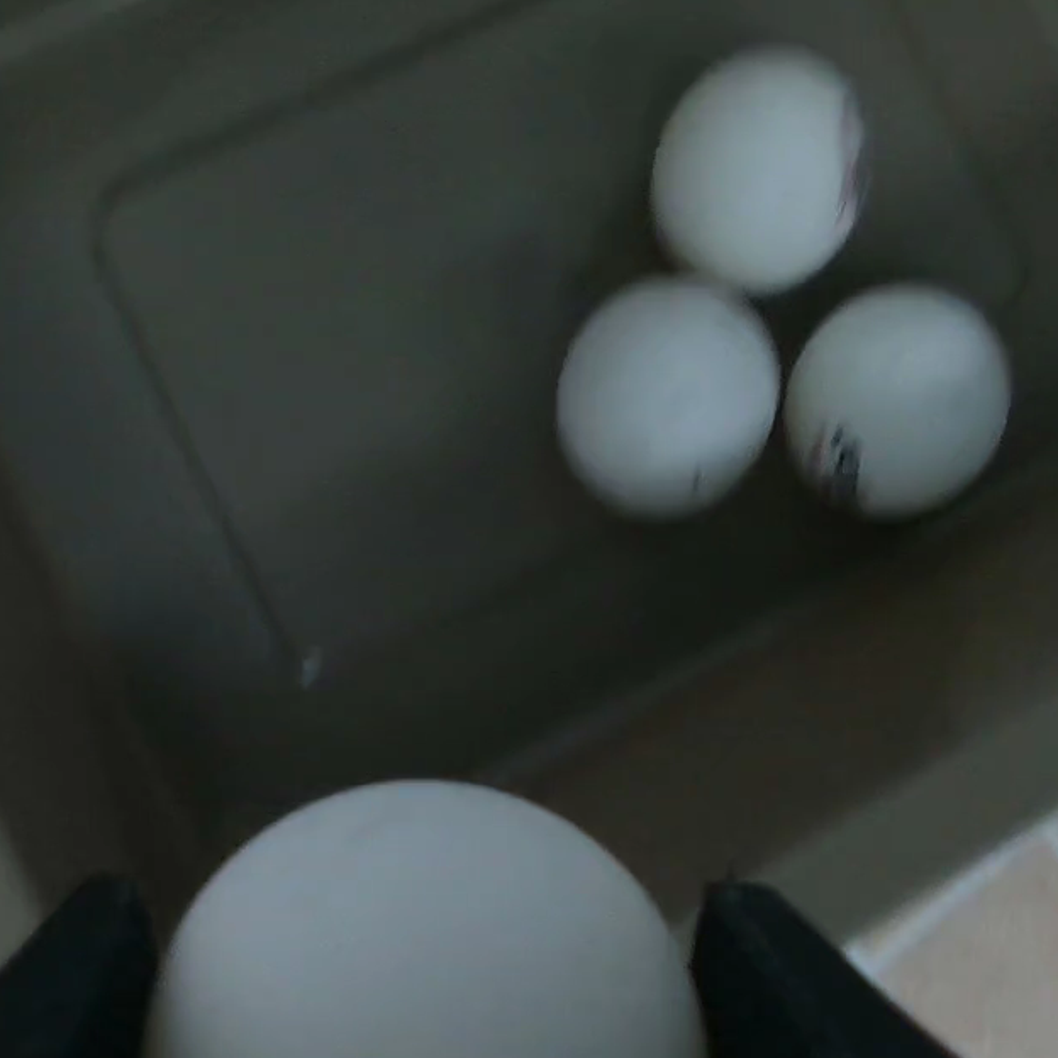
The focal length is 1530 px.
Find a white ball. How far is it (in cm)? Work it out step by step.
Pixel: (426, 1030)
Edges: (156, 993), (694, 993)
Apparent size = 694 - 156 = 538 px
True size: about 3.6 cm
Distance = focal length * true size / apparent size = 1530 * 3.6 / 538 = 10.2 cm
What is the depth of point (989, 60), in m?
0.321
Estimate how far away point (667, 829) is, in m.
0.231
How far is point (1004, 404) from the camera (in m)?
0.282
